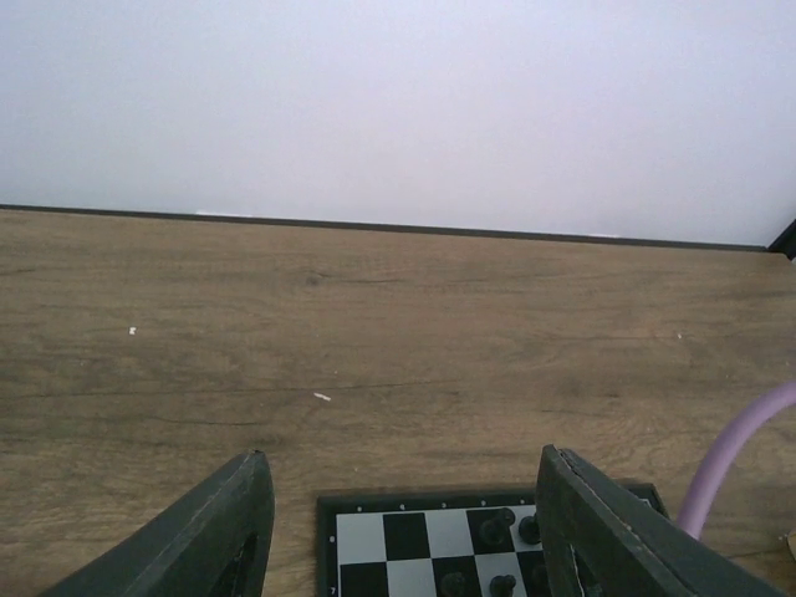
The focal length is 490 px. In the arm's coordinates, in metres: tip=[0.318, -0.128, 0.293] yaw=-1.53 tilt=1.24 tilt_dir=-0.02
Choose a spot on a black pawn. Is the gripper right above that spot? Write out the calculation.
Black pawn: at (529, 534)
Where the gripper would land: below the picture
Offset right in the picture ≈ 0.142 m
Offset up in the picture ≈ 0.093 m
Picture right, in the arm's axes = (cos(yaw), sin(yaw)) = (cos(-1.53), sin(-1.53)) = (0.041, -0.999)
Picture up, in the arm's axes = (-sin(yaw), cos(yaw)) = (0.999, 0.041)
Move = offset right × picture right + offset up × picture up = 0.142 × (0.041, -0.999) + 0.093 × (0.999, 0.041) = (0.099, -0.138) m
New position = tip + move = (0.318, -0.128) + (0.099, -0.138) = (0.417, -0.266) m
Length of the move = √(0.099² + (-0.138)²) = 0.170 m
Lined up (within 0.02 m)? 0.170 ≥ 0.02, so no
